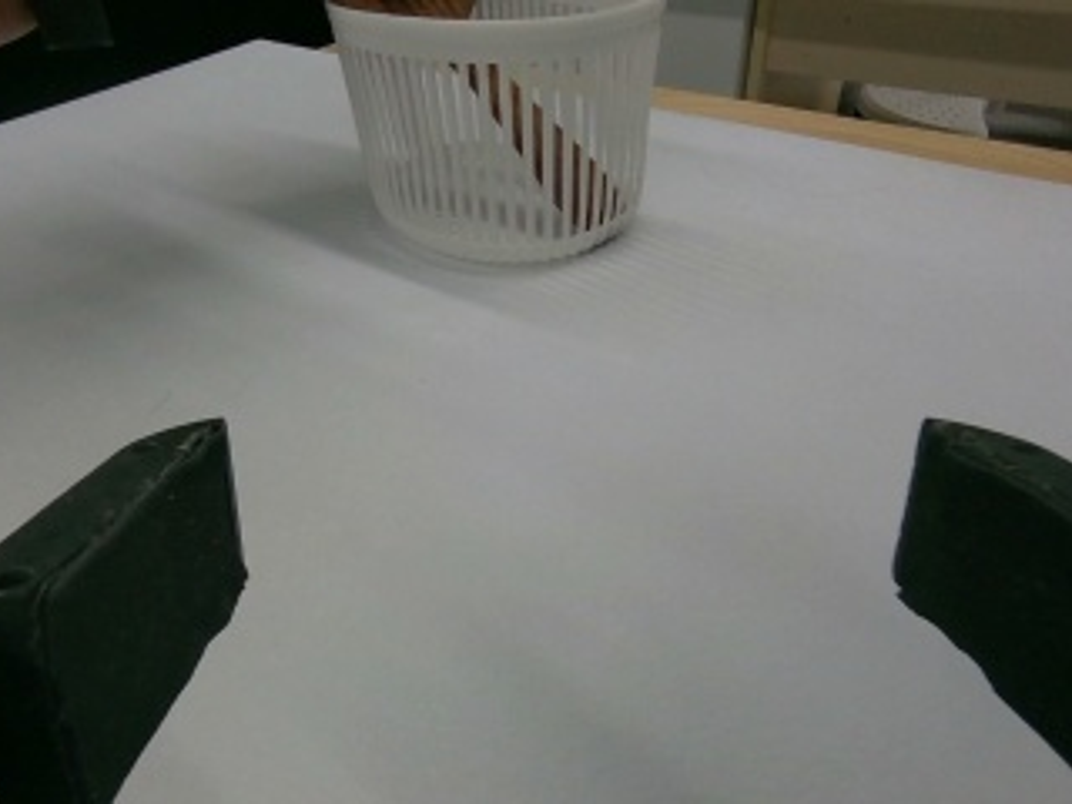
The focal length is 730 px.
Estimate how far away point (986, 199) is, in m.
0.32
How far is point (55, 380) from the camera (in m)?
0.27
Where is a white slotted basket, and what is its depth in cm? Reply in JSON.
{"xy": [504, 142], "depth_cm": 26.6}
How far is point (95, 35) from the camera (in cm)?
27.6
